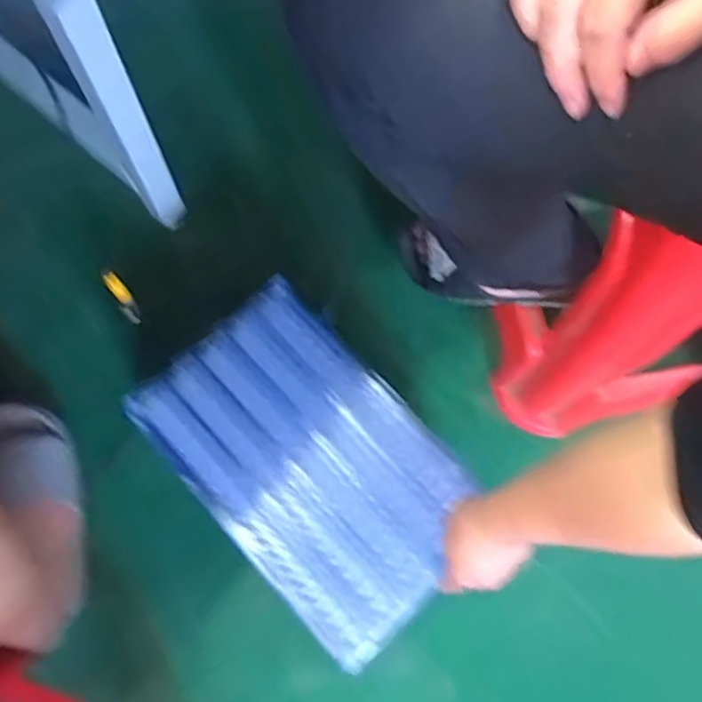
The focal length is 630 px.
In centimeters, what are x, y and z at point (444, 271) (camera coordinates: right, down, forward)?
(12.0, -10.2, 80.8)

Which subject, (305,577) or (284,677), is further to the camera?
(284,677)

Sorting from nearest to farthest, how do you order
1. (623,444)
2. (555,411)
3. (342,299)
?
(623,444), (555,411), (342,299)

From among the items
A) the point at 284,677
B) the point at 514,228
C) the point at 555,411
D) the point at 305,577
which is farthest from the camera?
the point at 555,411

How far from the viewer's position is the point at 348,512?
2.274 feet

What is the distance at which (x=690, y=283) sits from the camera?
55.6 centimetres

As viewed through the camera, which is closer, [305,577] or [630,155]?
[630,155]

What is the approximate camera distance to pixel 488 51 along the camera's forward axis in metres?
0.376

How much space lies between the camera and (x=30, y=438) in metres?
0.767

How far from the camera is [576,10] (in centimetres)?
31.0

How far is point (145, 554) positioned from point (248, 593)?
0.136 meters

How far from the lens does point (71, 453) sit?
0.783m

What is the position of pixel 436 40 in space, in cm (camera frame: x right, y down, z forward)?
(5.2, -18.7, 38.0)

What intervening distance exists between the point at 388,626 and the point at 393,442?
0.636 feet

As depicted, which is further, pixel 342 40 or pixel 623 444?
pixel 623 444

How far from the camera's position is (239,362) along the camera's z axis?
2.375 ft

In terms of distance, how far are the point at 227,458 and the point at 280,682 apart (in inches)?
11.58

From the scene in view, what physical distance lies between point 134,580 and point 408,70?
0.649 metres

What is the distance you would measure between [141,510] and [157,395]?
6.98 inches

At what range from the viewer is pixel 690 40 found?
1.007 feet

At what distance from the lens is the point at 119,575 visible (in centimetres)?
75.3

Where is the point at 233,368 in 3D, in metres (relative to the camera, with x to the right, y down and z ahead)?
(-0.134, 0.020, 0.721)

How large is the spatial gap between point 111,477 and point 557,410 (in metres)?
0.584
